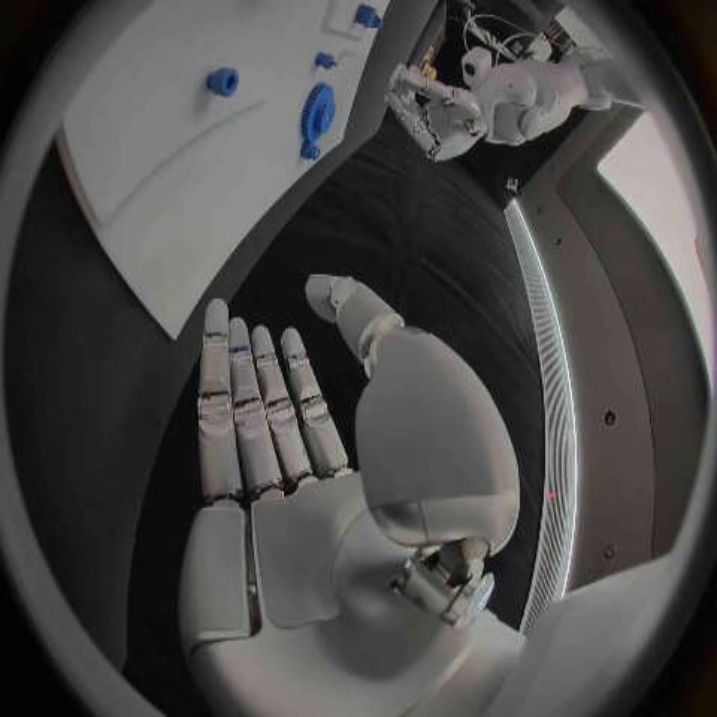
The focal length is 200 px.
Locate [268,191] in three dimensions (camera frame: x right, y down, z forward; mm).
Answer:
(-96, -149, 185)

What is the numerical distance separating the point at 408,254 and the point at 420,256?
8.4 centimetres

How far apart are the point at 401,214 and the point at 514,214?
7.391 feet

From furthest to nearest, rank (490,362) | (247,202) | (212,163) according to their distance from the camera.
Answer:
(490,362), (247,202), (212,163)

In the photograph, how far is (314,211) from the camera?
2.699 ft

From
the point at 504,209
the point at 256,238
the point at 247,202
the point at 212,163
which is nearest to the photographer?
the point at 212,163

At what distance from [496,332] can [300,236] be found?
1198mm

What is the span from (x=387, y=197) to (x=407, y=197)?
0.18 metres

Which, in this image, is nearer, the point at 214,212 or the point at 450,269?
the point at 214,212

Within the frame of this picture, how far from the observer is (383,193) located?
1032 millimetres

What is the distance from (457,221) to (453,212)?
3.15 inches

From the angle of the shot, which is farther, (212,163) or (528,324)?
(528,324)

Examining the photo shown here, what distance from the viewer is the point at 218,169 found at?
10.3cm

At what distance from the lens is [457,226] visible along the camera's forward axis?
1.26 metres

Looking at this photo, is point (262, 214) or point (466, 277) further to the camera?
point (466, 277)

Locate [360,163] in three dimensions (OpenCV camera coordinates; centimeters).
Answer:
(4.9, -99.6, 105.8)

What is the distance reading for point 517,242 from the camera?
1790mm

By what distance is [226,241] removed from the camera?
0.519ft

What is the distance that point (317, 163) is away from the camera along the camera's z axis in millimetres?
309

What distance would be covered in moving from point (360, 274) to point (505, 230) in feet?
7.44

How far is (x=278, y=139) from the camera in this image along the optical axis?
0.481 ft

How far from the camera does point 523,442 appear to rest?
0.93 metres

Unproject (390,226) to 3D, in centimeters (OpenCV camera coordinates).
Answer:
(19.8, -55.5, 96.4)
